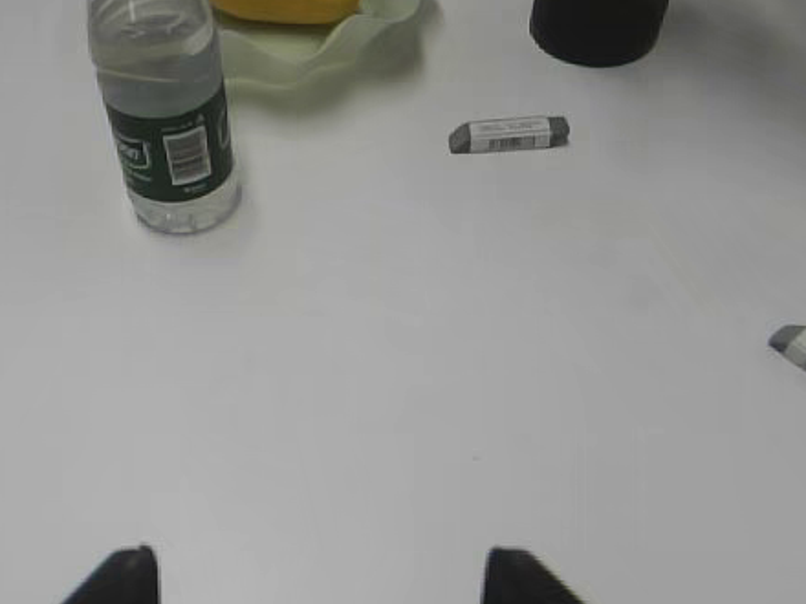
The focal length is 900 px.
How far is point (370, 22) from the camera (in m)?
0.517
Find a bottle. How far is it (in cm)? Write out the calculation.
Position in the image: (152, 24)
Edge pixels: (105, 104), (223, 87)
Size in pixels = √((223 - 105)² + (104 - 87)²) = 119 px
Actual size ≈ 5.6 cm
Depth = focal length × actual size / size in pixels = 900 × 5.6 / 119 = 42.4 cm
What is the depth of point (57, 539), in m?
0.380
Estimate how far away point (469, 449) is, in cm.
39.6
